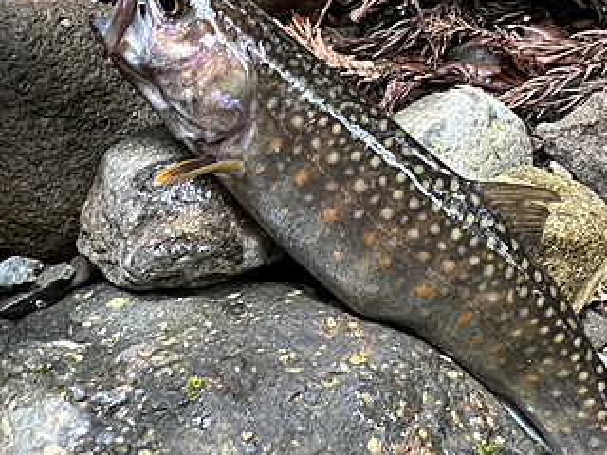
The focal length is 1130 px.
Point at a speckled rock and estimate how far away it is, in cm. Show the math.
Location: (165, 222)
Edge pixels: (91, 188), (270, 262)
Size in the image = √((270 - 91)² + (262 - 188)²) = 194 px
True size ≈ 5.3 cm
Distance = focal length · true size / size in the image = 1130 · 5.3 / 194 = 30.9 cm
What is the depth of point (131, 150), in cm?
31.7
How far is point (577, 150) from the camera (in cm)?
39.1
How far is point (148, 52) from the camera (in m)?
0.303
